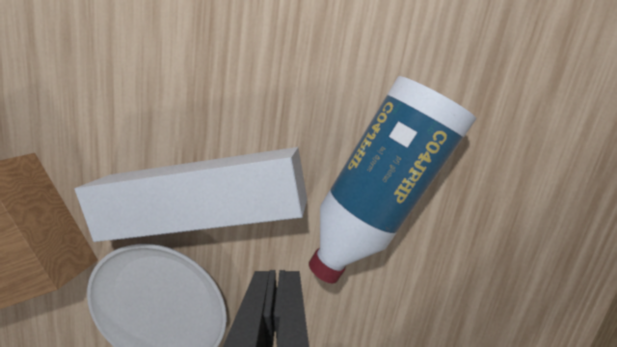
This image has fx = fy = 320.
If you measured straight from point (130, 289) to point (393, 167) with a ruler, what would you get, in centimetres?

about 30.1 cm

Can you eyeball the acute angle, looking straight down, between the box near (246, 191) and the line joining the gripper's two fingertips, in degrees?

about 9°

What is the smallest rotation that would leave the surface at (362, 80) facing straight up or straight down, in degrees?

about 0°

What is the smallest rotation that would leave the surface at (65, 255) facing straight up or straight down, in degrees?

about 90°

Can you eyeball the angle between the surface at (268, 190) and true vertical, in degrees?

about 90°

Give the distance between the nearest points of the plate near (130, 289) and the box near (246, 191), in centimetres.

about 1.9 cm

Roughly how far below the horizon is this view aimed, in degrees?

about 74°

